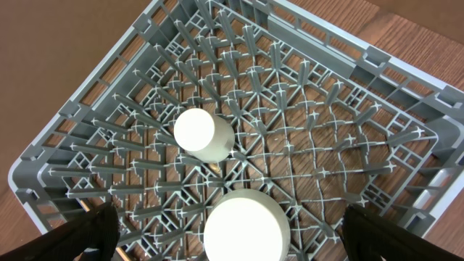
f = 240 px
Quick one: is the white cup at (x=204, y=131) leftward of the tool tip? yes
Distance the end effector must still advance to draw level with the white cup at (x=204, y=131)? ~20.4 cm
